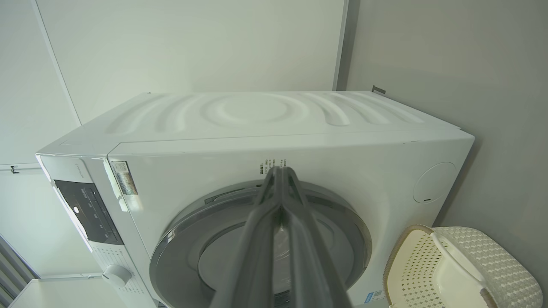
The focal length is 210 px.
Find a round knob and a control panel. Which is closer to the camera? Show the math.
Round knob: at (116, 274), depth ≈ 38.7 cm
Control panel: at (87, 209), depth ≈ 33.0 cm
Compare the depths: 33.0 < 38.7
Closer to the camera: control panel
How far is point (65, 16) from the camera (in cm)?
64.5
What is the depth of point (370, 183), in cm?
37.9
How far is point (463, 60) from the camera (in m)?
0.44
